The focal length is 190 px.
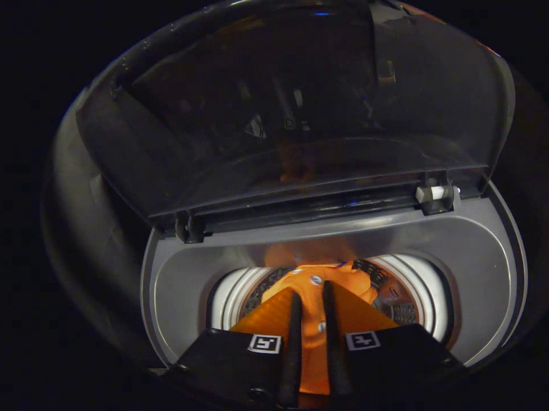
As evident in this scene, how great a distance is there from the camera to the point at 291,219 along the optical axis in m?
0.14

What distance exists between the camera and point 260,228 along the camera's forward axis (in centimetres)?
14.9

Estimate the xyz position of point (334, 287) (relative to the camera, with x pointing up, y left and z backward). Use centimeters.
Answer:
(-7.1, -4.3, -12.2)

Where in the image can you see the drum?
[397, 297]

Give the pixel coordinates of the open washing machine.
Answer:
(471, 252)

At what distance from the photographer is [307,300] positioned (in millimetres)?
117

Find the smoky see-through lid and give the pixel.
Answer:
[294,115]

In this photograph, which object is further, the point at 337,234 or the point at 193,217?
the point at 193,217

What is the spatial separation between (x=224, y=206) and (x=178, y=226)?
0.06 m

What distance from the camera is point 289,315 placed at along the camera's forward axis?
96 mm

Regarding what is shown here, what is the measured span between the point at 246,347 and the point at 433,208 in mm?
148

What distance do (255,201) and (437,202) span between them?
137mm

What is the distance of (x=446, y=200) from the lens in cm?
9.2

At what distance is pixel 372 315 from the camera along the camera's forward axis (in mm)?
77

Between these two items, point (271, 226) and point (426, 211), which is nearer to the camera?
point (426, 211)

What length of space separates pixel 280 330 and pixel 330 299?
4.4 cm

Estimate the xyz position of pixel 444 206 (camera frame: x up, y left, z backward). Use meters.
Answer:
(0.001, -0.120, -0.093)

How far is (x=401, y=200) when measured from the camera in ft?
0.38

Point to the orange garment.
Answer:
(314,337)

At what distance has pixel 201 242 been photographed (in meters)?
0.16
